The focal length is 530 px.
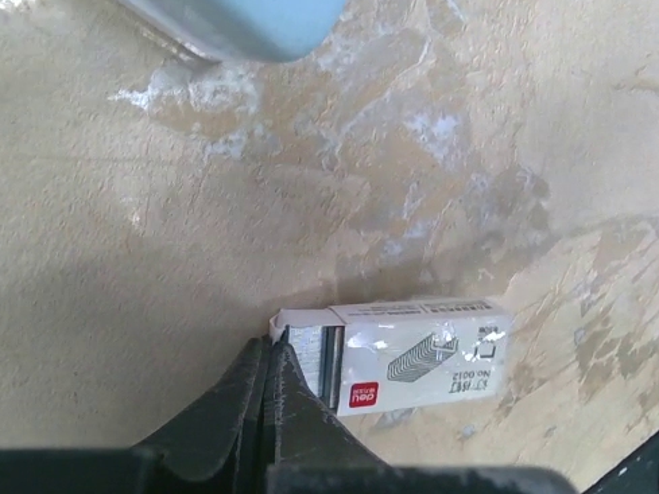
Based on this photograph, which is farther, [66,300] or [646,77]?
[646,77]

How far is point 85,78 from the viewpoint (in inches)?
4.27

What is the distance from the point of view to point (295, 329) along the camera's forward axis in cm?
14.2

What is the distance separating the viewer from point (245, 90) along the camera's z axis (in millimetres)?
129

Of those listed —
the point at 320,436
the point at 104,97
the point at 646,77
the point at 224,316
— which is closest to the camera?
the point at 320,436

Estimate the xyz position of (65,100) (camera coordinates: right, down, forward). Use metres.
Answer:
(-0.055, -0.031, 0.107)

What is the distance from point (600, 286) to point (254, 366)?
0.198m

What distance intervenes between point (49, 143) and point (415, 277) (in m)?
0.119

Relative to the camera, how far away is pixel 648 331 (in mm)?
298

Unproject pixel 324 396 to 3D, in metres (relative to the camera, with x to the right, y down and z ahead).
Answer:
(-0.002, 0.043, 0.150)

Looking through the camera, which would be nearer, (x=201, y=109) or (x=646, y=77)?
(x=201, y=109)

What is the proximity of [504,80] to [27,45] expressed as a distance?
14.1cm

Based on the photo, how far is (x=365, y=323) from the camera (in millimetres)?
147

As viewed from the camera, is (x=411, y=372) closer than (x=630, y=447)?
Yes

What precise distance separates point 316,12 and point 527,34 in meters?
0.112

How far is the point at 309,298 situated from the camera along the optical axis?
15.8 cm

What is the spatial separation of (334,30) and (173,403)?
109 mm

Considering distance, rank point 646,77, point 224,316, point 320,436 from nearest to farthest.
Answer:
point 320,436 < point 224,316 < point 646,77

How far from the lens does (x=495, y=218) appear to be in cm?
19.5

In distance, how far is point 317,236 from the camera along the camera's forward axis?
15.3 centimetres

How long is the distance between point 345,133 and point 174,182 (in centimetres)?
5.0

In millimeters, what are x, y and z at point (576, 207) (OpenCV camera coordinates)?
(101, -16, 222)

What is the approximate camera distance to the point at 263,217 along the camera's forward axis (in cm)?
14.1
